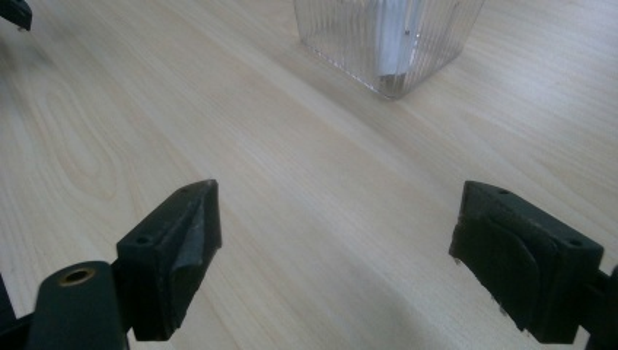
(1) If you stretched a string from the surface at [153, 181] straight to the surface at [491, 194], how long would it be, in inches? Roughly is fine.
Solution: It comes to 7 inches.
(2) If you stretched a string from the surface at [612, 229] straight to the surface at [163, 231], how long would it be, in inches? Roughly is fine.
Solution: It comes to 8 inches.
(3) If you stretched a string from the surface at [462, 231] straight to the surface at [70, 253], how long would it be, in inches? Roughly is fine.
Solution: It comes to 8 inches.
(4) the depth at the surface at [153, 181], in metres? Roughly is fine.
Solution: Close to 0.19 metres.
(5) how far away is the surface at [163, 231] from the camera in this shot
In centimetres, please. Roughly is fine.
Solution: About 7 centimetres.
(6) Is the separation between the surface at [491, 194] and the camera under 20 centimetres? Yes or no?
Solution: Yes.
